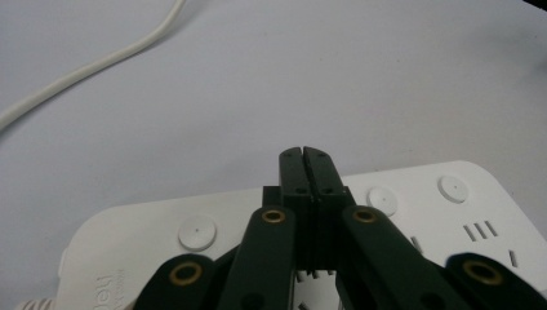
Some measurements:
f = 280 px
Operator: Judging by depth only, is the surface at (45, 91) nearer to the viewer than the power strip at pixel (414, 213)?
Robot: No.
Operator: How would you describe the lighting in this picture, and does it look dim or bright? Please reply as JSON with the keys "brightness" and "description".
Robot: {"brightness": "dim", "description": "soft, muted light with a greyish cast over the scene"}
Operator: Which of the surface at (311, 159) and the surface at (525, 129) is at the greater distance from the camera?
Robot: The surface at (525, 129).
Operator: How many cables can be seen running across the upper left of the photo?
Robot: There is one cable in the upper left.
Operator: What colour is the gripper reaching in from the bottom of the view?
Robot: The gripper is black, or a very dark shade close to it.
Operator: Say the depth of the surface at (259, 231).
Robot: Approximately 2.5 inches.
